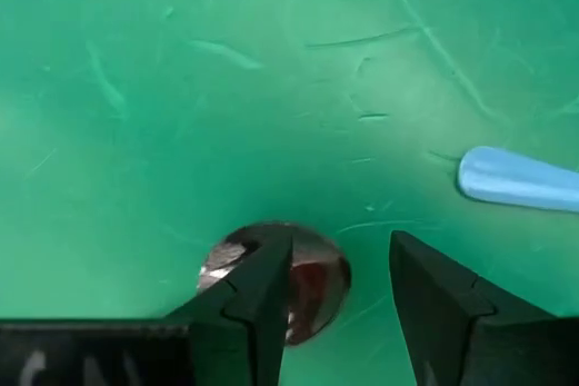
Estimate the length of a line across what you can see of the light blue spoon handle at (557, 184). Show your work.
True size ≈ 1.5 cm
Opposite edges: (553, 210), (560, 168)
Size in the image = √((560 − 553)² + (210 − 168)²) = 43 px
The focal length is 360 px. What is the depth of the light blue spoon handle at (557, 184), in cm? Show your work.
Depth = focal length × true size ÷ size in the image = 360 × 1.5 ÷ 43 = 12.6 cm
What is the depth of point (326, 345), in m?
0.145
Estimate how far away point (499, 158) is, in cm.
12.9
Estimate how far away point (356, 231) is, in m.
0.144
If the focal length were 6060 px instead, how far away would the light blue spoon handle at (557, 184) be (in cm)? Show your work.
Depth = focal length × true size ÷ size in the image = 6060 × 1.5 ÷ 43 = 211.4 cm
